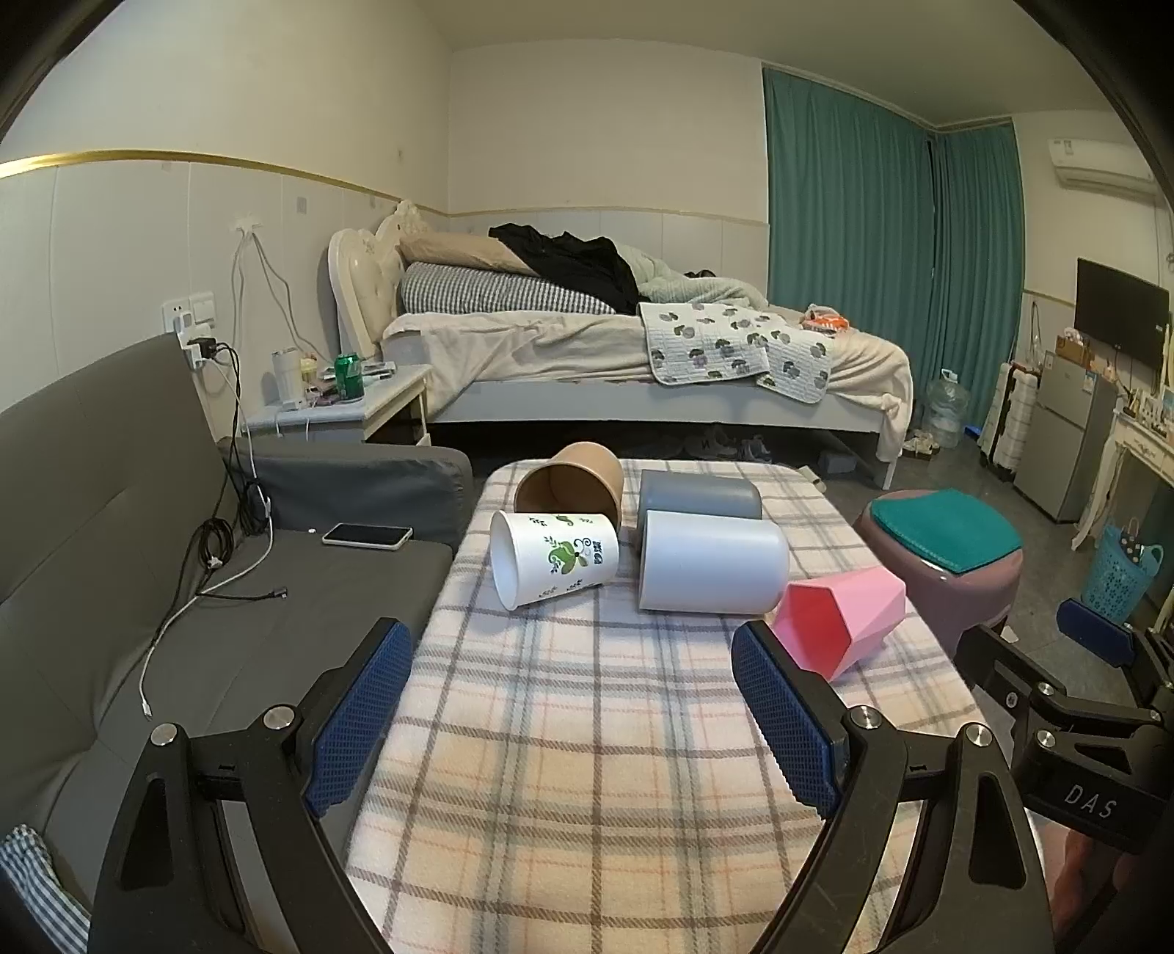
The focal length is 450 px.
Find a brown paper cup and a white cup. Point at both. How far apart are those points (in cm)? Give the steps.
Brown paper cup: pixel (580, 478), depth ≈ 37.1 cm
White cup: pixel (540, 555), depth ≈ 29.7 cm
Difference in the image plane ≈ 6.1 cm
Depth difference = 37.1 - 29.7 = 7.4 cm
Distance = sqrt(difference in the image plane^2 + depth difference^2) = sqrt(6.1^2 + 7.4^2) = 9.6 cm
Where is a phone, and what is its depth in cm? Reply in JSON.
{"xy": [344, 534], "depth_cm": 75.5}
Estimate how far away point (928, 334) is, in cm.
254.2
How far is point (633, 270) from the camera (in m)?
1.755
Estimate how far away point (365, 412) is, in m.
0.923
